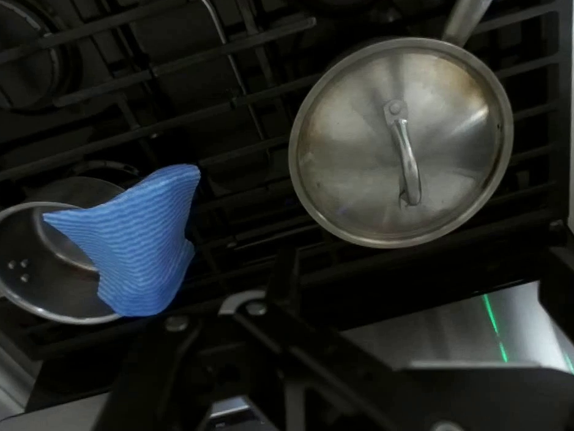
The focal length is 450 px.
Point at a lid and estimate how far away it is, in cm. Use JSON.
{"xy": [402, 133], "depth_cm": 35.3}
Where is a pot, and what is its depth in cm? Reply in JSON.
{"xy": [38, 267], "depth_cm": 49.0}
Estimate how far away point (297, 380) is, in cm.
9.3
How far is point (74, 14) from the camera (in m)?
0.414
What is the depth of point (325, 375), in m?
0.085
